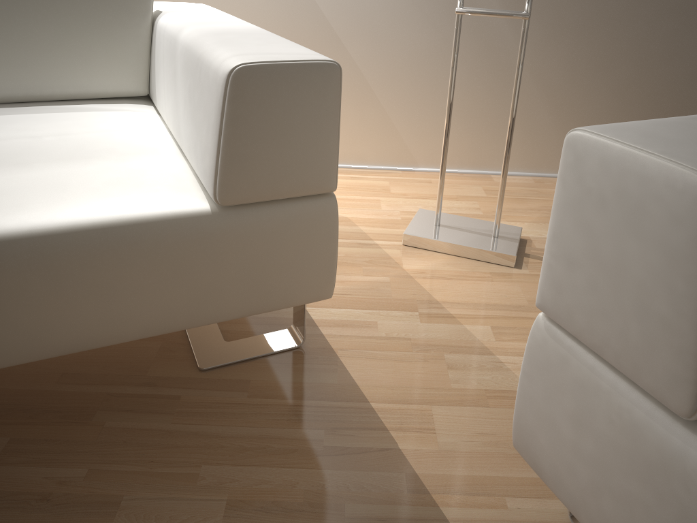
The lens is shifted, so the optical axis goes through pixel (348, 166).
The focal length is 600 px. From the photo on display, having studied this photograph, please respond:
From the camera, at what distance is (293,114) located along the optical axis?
820 millimetres

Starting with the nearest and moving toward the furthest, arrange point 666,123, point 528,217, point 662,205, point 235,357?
point 662,205
point 666,123
point 235,357
point 528,217

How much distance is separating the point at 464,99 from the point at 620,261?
1562 millimetres

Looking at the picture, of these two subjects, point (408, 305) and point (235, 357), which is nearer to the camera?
point (235, 357)

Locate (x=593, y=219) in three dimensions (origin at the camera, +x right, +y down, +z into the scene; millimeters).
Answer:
(218, 48, 532)

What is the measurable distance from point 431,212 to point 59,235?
1114 millimetres

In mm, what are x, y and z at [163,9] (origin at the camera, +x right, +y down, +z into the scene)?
(-418, -353, 1349)

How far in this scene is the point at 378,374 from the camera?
1.08m

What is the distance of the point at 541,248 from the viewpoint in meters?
1.59

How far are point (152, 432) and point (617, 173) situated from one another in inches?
31.2

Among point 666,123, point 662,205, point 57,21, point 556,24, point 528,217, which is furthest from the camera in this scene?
point 556,24

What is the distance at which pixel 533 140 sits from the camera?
2.08 meters

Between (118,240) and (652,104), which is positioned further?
(652,104)

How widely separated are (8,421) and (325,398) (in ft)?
1.65

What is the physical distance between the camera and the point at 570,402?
585mm

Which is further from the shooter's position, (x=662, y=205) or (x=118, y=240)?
(x=118, y=240)

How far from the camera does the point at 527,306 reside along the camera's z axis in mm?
1320

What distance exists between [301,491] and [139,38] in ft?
3.09

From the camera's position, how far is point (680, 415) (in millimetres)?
478

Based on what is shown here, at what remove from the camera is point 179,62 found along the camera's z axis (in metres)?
1.02

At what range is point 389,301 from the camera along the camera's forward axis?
131cm

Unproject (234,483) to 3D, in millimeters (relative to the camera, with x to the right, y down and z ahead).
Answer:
(-162, 451, 849)

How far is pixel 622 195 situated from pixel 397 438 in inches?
24.3
